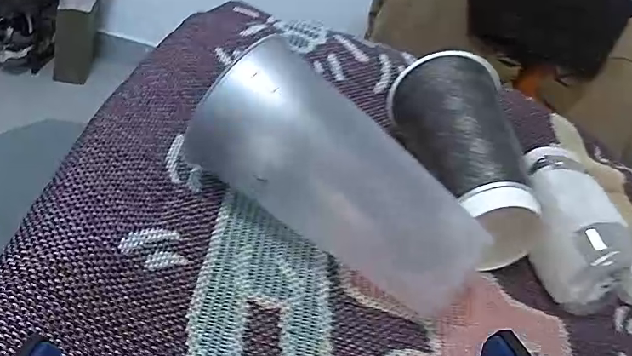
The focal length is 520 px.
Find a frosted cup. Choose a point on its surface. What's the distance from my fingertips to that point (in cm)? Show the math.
Where the fingertips would meet: pixel (268, 328), depth ≈ 13.1 cm
Frosted cup: pixel (270, 128), depth ≈ 24.3 cm
Forward = object depth - fingertip depth = 24.3 - 13.1 = 11.2 cm
Right of the fingertips ≈ 0.1 cm
Down from the fingertips ≈ -6.4 cm
Total distance = √(forward² + right² + down²) = √(11.2² + 0.1² + (-6.4)²) = 12.9 cm
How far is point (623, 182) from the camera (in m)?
0.433
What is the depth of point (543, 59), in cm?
84.8
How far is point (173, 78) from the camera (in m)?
0.337
